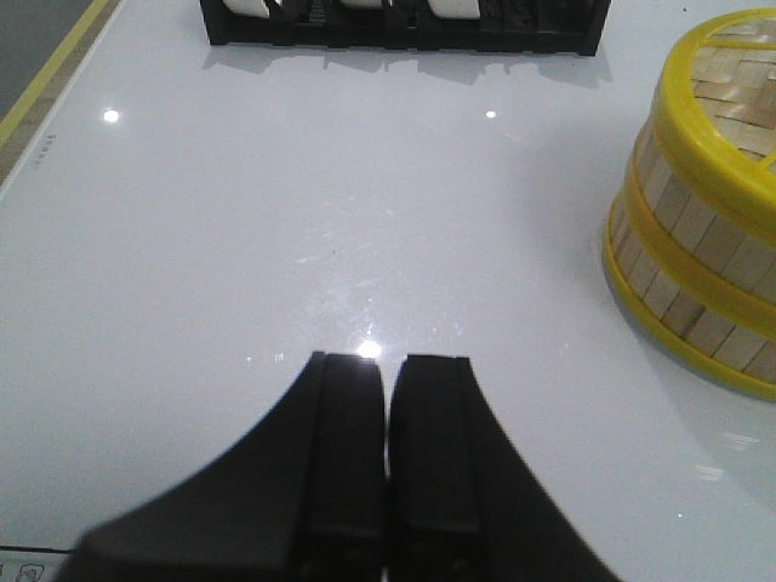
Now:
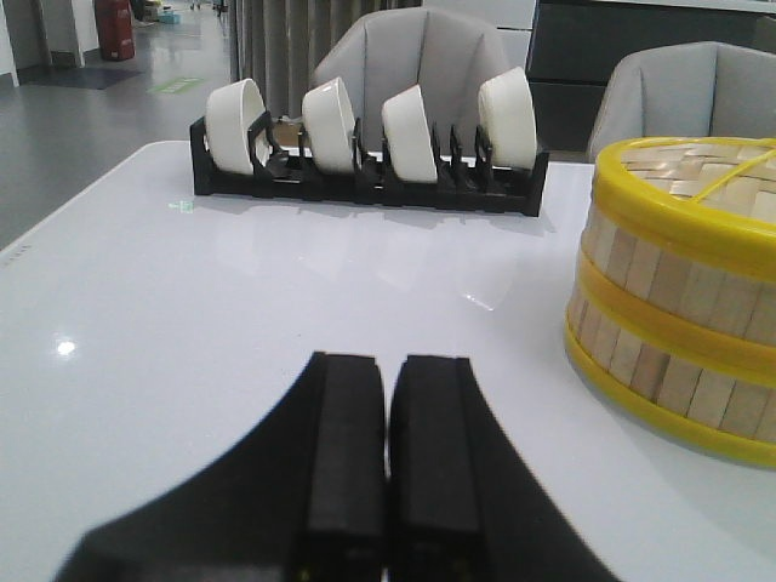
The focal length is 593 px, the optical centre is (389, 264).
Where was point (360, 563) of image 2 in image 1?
on the gripper
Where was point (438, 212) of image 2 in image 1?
[479, 56]
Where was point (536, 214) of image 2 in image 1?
[593, 52]
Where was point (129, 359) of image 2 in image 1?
[175, 287]
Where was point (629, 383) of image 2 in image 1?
[661, 317]
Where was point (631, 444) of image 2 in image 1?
[652, 377]
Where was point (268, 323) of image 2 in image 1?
[302, 234]
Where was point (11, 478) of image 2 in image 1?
[94, 428]
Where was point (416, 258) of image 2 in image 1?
[453, 132]
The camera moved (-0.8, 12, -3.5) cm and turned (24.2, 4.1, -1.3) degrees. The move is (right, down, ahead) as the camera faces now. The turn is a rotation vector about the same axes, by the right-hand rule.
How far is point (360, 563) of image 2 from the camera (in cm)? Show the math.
Same point in image 1: it moves with the camera, so can't triangulate
Depth by eye ≈ 7.3 cm
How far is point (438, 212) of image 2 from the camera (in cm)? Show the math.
Same point in image 1: (479, 56)
Lens distortion: small
With the camera's turn undone = (479, 56) rotated by (-24.2, -4.1, 1.3) degrees = (433, 317)
Parallax in y = 317 − 212 = 105 px
Pixels from centre = 317 − 264 = 53 px
Depth = (focal length × move down − pixels from centre × move ahead) / parallax = (593 × 12 − 53 × (-3.5)) / 105 = (7116 − (-185.5)) / 105 = 7301.5 / 105 = 69.5 cm
